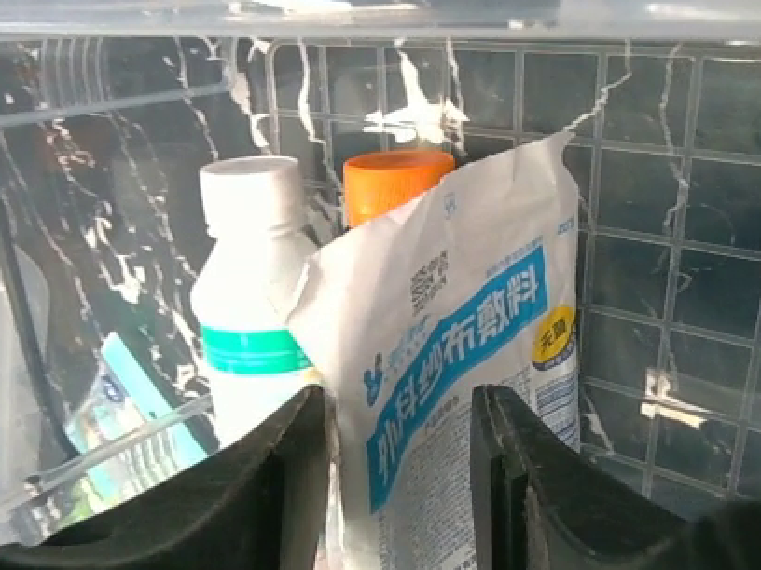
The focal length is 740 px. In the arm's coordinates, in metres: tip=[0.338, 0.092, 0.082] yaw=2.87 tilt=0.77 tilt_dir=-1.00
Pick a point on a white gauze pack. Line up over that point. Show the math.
White gauze pack: pixel (444, 297)
Spot straight below the gripper: (399, 396)
Gap right in the picture ≈ -0.001 m
Gap up in the picture ≈ 0.016 m
Picture right, in the arm's axes = (cos(yaw), sin(yaw)) = (cos(2.87), sin(2.87)) = (-0.963, 0.268)
Picture up, in the arm's axes = (-sin(yaw), cos(yaw)) = (-0.268, -0.963)
Move = gap right × picture right + gap up × picture up = -0.001 × (-0.963, 0.268) + 0.016 × (-0.268, -0.963) = (-0.003, -0.016) m
New position = tip + move = (0.338, 0.092) + (-0.003, -0.016) = (0.335, 0.076) m
Distance to move = √((-0.003)² + (-0.016)²) = 0.016 m
Lined up before the move (within 0.02 m)? 0.016 < 0.02, so yes
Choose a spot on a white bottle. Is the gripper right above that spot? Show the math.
White bottle: pixel (254, 200)
Spot straight below the gripper: (399, 396)
Gap right in the picture ≈ -0.075 m
Gap up in the picture ≈ 0.024 m
Picture right, in the arm's axes = (cos(yaw), sin(yaw)) = (cos(2.87), sin(2.87)) = (-0.963, 0.268)
Picture up, in the arm's axes = (-sin(yaw), cos(yaw)) = (-0.268, -0.963)
Move = gap right × picture right + gap up × picture up = -0.075 × (-0.963, 0.268) + 0.024 × (-0.268, -0.963) = (0.066, -0.043) m
New position = tip + move = (0.338, 0.092) + (0.066, -0.043) = (0.404, 0.049) m
Distance to move = √(0.066² + (-0.043)²) = 0.079 m
Lined up (within 0.02 m)? 0.079 ≥ 0.02, so no
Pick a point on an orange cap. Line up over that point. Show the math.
Orange cap: pixel (383, 181)
Spot straight below the gripper: (399, 396)
Gap right in the picture ≈ -0.030 m
Gap up in the picture ≈ 0.034 m
Picture right, in the arm's axes = (cos(yaw), sin(yaw)) = (cos(2.87), sin(2.87)) = (-0.963, 0.268)
Picture up, in the arm's axes = (-sin(yaw), cos(yaw)) = (-0.268, -0.963)
Move = gap right × picture right + gap up × picture up = -0.030 × (-0.963, 0.268) + 0.034 × (-0.268, -0.963) = (0.020, -0.041) m
New position = tip + move = (0.338, 0.092) + (0.020, -0.041) = (0.358, 0.051) m
Distance to move = √(0.020² + (-0.041)²) = 0.046 m
Lined up before the move (within 0.02 m)? 0.046 ≥ 0.02, so no
